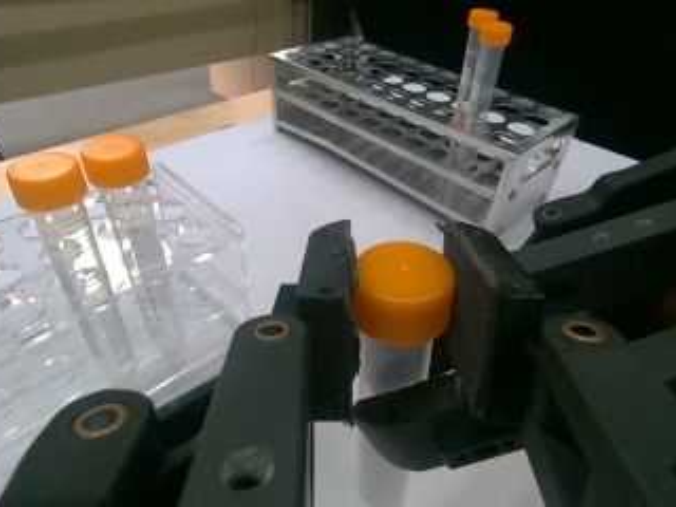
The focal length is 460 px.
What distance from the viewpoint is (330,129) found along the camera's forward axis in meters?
0.408

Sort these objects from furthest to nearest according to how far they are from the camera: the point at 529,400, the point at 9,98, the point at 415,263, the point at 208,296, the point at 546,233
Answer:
the point at 9,98 → the point at 208,296 → the point at 546,233 → the point at 415,263 → the point at 529,400

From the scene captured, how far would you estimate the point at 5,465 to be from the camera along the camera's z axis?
0.195 m

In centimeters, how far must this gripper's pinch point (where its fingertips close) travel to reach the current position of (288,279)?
18.6

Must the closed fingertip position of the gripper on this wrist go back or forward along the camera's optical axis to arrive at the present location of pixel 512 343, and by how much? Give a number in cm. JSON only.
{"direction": "back", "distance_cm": 3.3}

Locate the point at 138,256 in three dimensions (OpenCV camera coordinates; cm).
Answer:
(-7.9, 0.1, 18.4)

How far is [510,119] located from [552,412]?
0.290 metres

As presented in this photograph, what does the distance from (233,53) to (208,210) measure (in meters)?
1.629

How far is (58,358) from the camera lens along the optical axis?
182mm

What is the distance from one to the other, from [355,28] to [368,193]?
4.293 feet

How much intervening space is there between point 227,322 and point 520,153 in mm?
205

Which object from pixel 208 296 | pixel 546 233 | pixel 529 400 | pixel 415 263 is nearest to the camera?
pixel 529 400

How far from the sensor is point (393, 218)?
1.147ft

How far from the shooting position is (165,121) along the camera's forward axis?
502mm

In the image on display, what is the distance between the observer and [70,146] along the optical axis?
44.8cm

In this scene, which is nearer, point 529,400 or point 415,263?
point 529,400

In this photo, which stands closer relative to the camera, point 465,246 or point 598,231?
point 465,246

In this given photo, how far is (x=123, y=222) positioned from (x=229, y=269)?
56 millimetres

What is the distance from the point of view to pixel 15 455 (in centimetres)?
19.8

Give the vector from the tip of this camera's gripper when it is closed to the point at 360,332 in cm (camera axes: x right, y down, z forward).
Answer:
(-0.8, 1.5, -1.0)

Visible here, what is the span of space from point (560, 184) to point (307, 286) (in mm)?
389

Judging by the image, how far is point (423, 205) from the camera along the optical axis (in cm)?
36.5

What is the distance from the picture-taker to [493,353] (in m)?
0.079

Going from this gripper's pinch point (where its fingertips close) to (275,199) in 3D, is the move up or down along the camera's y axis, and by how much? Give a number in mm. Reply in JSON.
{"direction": "up", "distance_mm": 44}

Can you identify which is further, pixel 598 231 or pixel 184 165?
pixel 184 165

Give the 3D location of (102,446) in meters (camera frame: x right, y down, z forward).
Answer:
(-0.027, 0.023, 0.054)

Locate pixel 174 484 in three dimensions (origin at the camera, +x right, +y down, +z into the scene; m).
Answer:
(-0.022, 0.031, 0.062)
